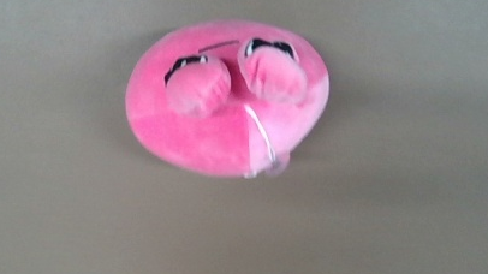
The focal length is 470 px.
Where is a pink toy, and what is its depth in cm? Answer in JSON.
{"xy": [226, 95], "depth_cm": 34.0}
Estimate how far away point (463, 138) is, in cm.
52.8
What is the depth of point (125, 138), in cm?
53.5
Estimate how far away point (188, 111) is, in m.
0.34
